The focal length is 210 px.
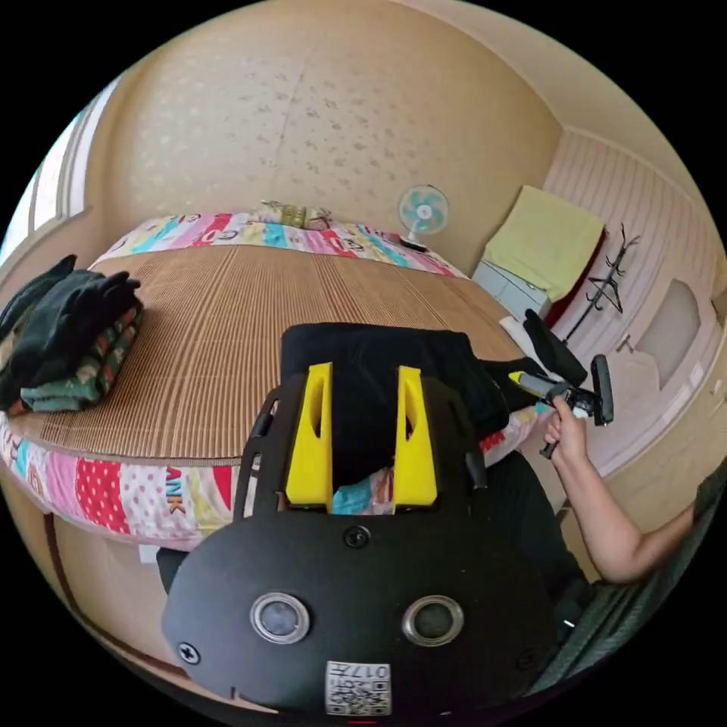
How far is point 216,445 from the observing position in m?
0.24

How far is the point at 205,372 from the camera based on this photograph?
11.99 inches

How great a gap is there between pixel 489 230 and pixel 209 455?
8.521ft

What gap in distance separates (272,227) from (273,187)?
0.41 m

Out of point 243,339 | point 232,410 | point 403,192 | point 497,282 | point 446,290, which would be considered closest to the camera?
point 232,410

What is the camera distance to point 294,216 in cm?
106.5

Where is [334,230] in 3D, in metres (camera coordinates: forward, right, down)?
(1.196, -0.196, -0.896)

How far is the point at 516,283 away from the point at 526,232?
56.0 cm

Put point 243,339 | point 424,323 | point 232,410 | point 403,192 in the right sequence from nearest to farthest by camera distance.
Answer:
point 232,410 → point 243,339 → point 424,323 → point 403,192

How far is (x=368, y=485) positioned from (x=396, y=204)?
181.9cm

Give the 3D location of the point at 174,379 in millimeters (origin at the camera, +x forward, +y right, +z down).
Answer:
(274, -318, 14)

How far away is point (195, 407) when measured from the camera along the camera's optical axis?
0.26m

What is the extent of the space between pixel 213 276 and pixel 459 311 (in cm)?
87.6

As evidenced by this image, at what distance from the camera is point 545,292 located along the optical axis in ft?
4.62

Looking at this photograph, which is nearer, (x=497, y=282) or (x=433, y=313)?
(x=433, y=313)

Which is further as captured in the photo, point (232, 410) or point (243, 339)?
point (243, 339)

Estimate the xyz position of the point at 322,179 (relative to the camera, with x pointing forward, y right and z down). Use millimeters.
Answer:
(1083, -287, -1283)

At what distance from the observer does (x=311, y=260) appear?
755mm

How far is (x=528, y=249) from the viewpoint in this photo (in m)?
1.47

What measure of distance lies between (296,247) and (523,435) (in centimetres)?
110.0

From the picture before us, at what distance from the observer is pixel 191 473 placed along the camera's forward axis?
19.6 centimetres

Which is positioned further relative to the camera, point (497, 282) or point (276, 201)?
point (497, 282)

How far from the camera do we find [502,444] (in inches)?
16.17
